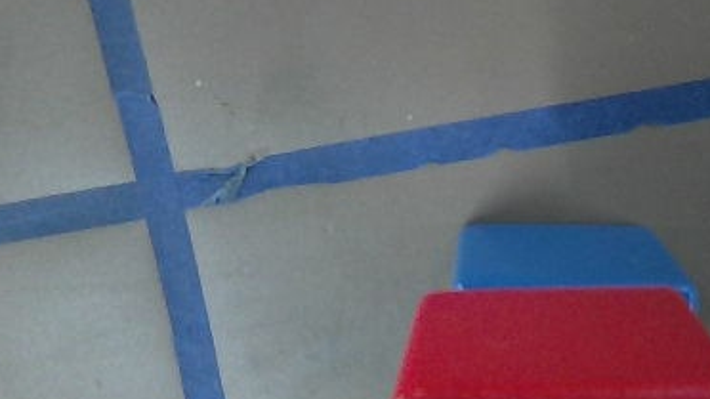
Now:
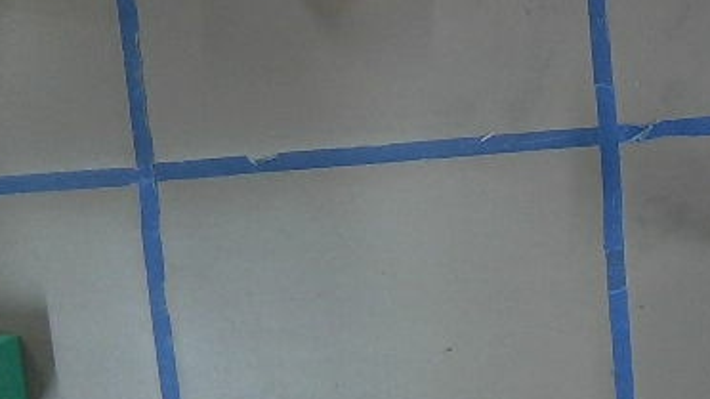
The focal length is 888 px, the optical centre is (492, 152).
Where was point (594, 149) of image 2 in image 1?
[135, 228]
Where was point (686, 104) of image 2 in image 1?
[311, 116]
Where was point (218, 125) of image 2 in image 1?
out of view
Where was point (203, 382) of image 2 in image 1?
out of view
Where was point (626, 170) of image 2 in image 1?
[209, 265]
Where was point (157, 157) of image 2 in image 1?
out of view
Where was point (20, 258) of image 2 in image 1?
out of view
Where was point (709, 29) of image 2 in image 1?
out of view
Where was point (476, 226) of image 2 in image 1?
out of view
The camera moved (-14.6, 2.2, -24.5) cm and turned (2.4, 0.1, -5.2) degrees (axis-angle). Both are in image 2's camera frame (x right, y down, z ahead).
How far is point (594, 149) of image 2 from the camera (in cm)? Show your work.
In image 1: (135, 228)
Lens distortion: small
Without the rotation = (135, 228) rotated by (-2.4, -0.1, 5.2) degrees = (125, 233)
Parallax in x = 125 - 594 = -469 px
Pixels from centre = 125 - 492 = -367 px
Depth = (focal length · move right - pixels from centre · move ahead) / parallax = (888 · (-14.6) - (-367) · (-24.5)) / (-469) = (-12964.8 - 8991.5) / (-469) = -21956.3 / (-469) = 46.8 cm
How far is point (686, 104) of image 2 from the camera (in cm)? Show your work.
In image 1: (311, 116)
Lens distortion: small
Without the rotation = (311, 116) rotated by (-2.4, -0.1, 5.2) degrees = (312, 137)
Parallax in x = 312 - 686 = -374 px
Pixels from centre = 312 - 492 = -180 px
Depth = (focal length · move right - pixels from centre · move ahead) / parallax = (888 · (-14.6) - (-180) · (-24.5)) / (-374) = (-12964.8 - 4410) / (-374) = -17374.8 / (-374) = 46.5 cm
